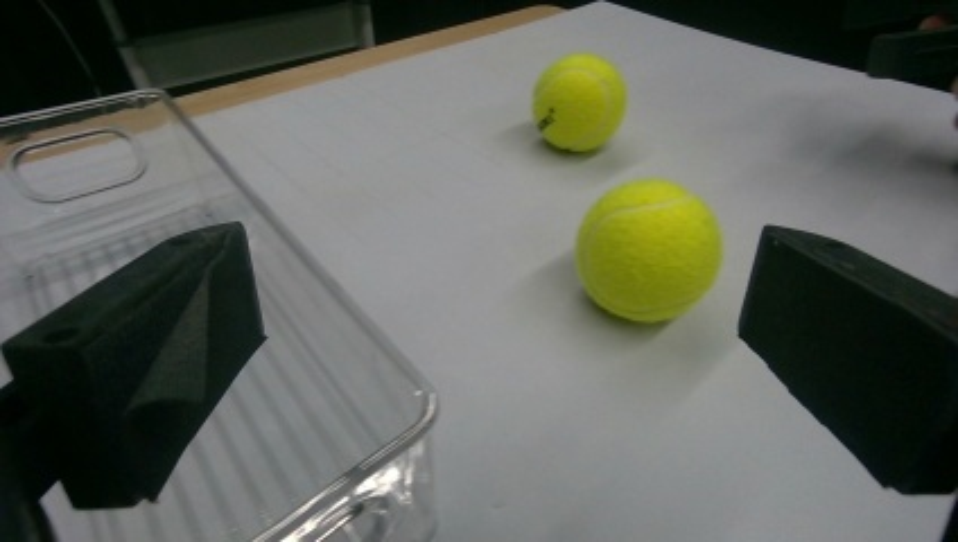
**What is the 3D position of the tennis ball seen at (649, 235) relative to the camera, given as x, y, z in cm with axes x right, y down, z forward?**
(7.1, -1.5, 20.3)

